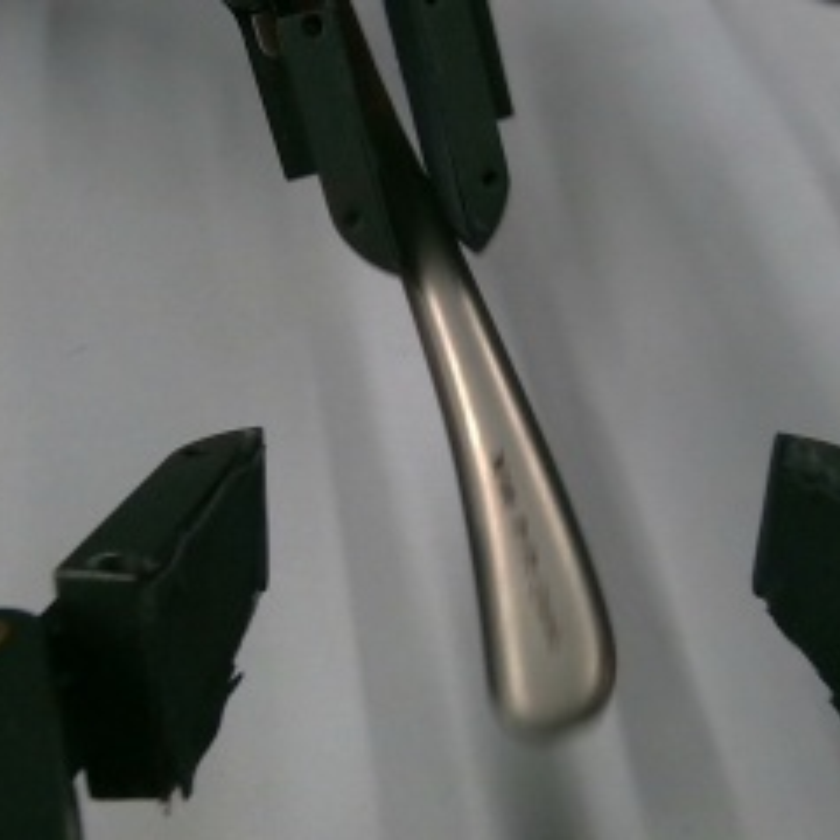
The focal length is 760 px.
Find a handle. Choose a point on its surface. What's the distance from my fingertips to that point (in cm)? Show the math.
Where the fingertips would meet: pixel (496, 464), depth ~ 11.2 cm
Handle: pixel (547, 638), depth ~ 10.0 cm
Ahead = object depth - fingertip depth = 10.0 - 11.2 = -1.2 cm
Right of the fingertips ~ 0.6 cm
Down from the fingertips ~ 2.2 cm
Total distance = sqrt(ahead**2 + right**2 + down**2) = sqrt((-1.2)**2 + 0.6**2 + 2.2**2) = 2.6 cm
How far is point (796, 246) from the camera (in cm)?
20.1
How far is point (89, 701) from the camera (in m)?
0.07
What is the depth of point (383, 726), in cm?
16.0
